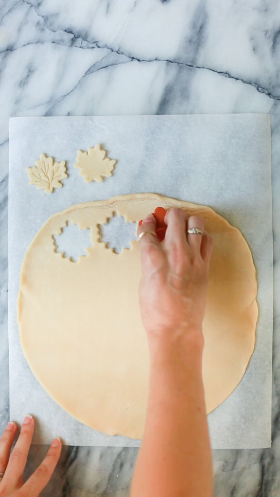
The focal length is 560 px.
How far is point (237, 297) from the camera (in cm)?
67.4
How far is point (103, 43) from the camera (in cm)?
70.3
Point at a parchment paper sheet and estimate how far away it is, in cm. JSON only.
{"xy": [163, 171], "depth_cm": 68.7}
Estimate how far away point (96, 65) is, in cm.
70.1
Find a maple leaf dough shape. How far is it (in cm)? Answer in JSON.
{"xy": [47, 173], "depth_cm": 69.6}
